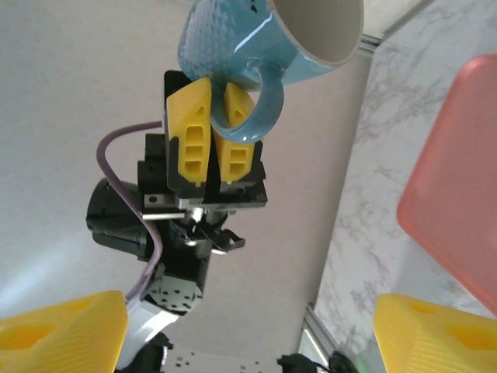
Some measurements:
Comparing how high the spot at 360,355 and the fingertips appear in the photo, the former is lower.
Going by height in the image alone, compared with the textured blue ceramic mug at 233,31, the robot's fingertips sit lower.
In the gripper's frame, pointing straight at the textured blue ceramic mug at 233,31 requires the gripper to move up.
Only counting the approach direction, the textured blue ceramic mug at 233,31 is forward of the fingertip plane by 4.0 in.
